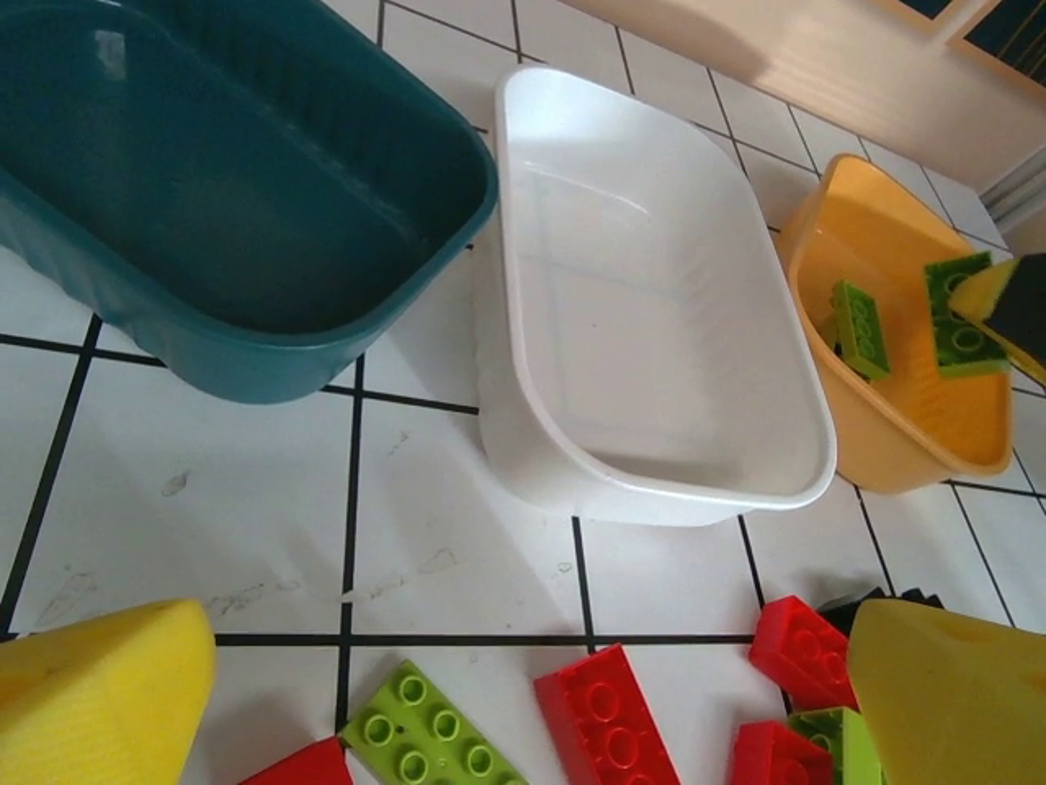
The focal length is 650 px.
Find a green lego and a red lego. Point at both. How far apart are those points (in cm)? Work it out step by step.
Green lego: pixel (417, 736), depth ≈ 21.0 cm
Red lego: pixel (605, 720), depth ≈ 22.9 cm
Offset in the image plane ≈ 6.4 cm
Depth offset = 22.9 - 21.0 = 1.9 cm
Straight-line distance = sqrt(offset in the image plane^2 + depth offset^2) = sqrt(6.4^2 + 1.9^2) = 6.7 cm
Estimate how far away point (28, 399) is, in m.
0.22
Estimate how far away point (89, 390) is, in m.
0.23
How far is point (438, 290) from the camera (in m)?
0.32
